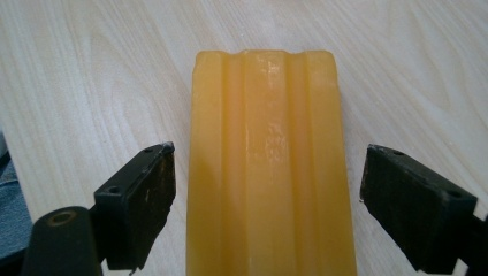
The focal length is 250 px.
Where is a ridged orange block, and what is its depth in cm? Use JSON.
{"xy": [269, 225], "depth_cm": 10.4}
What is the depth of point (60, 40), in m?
0.16
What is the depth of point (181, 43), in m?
0.16
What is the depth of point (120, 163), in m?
0.14
